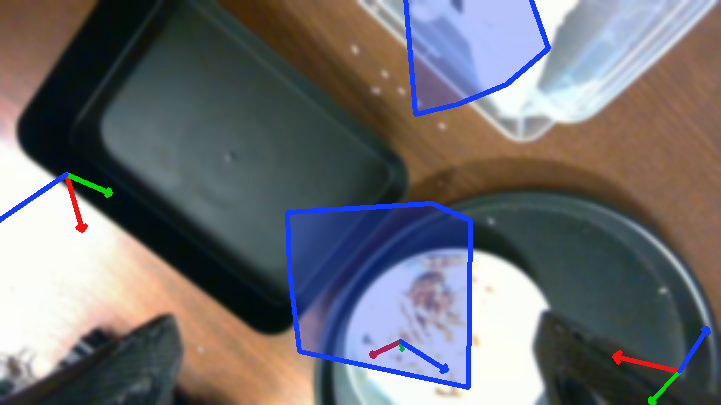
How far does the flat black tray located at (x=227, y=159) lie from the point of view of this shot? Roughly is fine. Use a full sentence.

The range from the camera to the flat black tray located at (x=227, y=159) is 33 cm.

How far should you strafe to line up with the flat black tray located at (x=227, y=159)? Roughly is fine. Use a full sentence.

Compared with the fingertips, the flat black tray located at (x=227, y=159) sits off to the side by 12 cm left.

